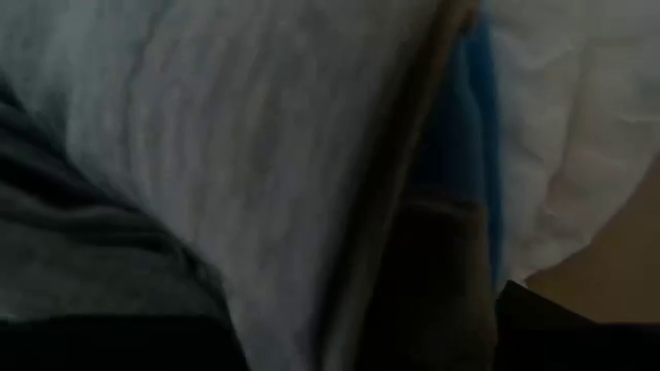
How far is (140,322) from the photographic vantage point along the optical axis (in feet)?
0.115

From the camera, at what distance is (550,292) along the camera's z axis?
0.097m
